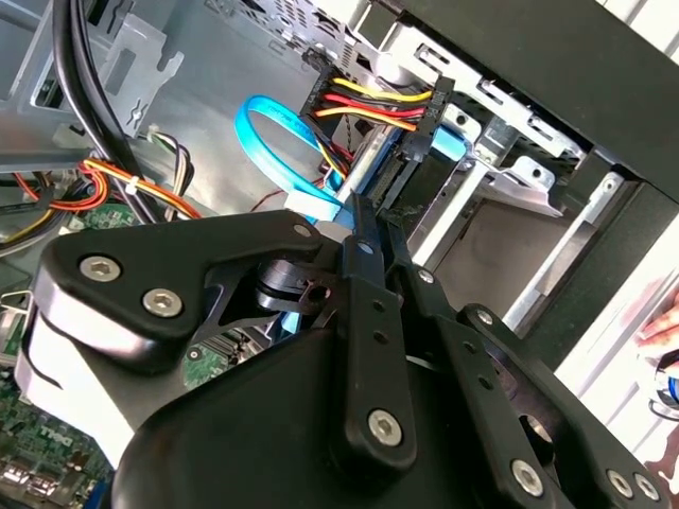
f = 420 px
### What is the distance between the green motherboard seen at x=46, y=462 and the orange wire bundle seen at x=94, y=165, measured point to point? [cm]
27.4

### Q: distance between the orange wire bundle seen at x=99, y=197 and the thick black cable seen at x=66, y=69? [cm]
10.5

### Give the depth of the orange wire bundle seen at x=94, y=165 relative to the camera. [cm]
21.0

